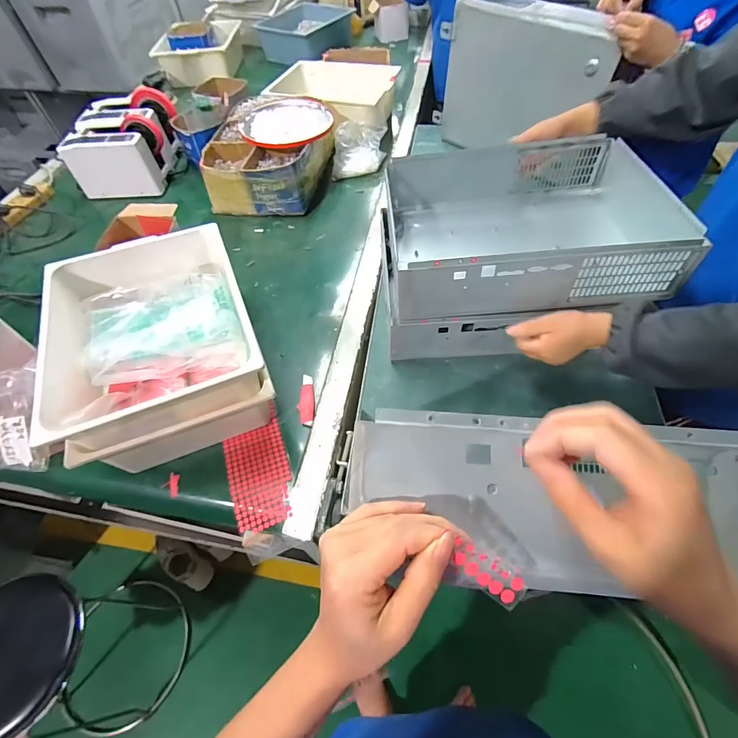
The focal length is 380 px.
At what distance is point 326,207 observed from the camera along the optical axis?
3.192 ft

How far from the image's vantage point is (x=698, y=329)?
0.476 meters

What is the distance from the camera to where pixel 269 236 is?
92.2 centimetres

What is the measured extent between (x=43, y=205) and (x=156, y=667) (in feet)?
4.246

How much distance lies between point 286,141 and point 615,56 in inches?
27.26

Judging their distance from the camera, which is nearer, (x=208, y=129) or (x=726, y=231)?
(x=726, y=231)

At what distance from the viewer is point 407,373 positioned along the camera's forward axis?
0.689 metres

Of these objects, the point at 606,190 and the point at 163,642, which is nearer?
the point at 606,190

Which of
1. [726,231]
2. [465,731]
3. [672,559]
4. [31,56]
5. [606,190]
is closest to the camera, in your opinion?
[672,559]

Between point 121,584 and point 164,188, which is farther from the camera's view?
point 121,584

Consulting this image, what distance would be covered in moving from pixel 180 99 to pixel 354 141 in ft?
2.442

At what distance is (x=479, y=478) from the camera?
10.44 inches

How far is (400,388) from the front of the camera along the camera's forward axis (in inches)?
26.54

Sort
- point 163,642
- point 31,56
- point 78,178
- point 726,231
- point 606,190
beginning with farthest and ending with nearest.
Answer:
point 31,56 → point 163,642 → point 78,178 → point 606,190 → point 726,231

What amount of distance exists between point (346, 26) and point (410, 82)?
1.443ft

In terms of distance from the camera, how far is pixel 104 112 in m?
1.007

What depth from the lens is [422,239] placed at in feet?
2.415

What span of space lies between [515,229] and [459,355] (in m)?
0.276

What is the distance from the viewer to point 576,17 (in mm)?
754

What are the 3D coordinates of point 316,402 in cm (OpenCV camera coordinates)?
(-9.1, 5.8, 66.4)

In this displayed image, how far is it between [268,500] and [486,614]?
80.4cm

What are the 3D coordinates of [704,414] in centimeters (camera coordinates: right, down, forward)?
(66.7, 9.1, 76.4)

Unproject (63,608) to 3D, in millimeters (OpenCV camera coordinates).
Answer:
(-613, 480, 771)
